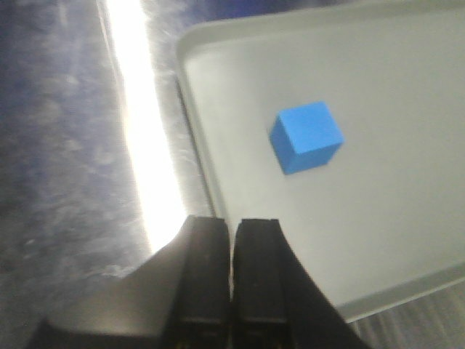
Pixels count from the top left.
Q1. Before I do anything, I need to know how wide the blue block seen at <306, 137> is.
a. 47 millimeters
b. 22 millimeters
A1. a.

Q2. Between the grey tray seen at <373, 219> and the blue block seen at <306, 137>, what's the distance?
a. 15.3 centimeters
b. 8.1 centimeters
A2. b.

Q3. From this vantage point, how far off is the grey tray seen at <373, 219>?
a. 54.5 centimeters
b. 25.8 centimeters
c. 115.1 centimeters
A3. b.

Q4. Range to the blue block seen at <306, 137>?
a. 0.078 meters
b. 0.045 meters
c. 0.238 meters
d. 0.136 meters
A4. c.

